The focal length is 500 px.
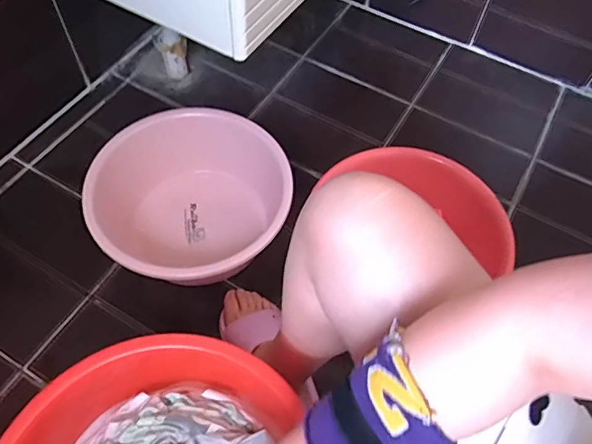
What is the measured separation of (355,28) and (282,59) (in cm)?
23.6

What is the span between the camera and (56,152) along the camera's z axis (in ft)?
3.54

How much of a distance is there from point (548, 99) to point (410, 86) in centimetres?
32.2

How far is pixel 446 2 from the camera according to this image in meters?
1.20

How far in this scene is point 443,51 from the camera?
128.1 cm

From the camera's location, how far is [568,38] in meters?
1.07

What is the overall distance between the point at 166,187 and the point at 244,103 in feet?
1.14

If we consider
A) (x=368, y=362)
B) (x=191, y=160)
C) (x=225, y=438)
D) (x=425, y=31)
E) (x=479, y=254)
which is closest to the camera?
(x=368, y=362)

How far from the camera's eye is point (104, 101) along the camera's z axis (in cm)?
114.9

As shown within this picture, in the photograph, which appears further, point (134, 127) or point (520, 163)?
point (520, 163)

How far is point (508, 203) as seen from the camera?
102.2 centimetres

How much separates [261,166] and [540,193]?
1.973 feet

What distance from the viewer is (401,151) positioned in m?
0.91

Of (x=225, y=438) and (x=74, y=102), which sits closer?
(x=225, y=438)

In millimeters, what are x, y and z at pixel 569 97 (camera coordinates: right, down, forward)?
(633, -287, 1131)

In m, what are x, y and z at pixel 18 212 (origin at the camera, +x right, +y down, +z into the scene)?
(-0.564, -0.018, 1.034)

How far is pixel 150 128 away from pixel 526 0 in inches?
34.36

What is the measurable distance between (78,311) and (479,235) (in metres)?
0.72

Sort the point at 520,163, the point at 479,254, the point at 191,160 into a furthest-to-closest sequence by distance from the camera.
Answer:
the point at 520,163 → the point at 191,160 → the point at 479,254

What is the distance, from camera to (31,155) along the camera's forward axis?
1058mm

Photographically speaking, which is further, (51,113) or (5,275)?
(51,113)

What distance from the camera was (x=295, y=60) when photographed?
50.76 inches

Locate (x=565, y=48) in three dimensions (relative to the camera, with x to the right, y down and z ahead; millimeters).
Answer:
(607, -390, 1099)
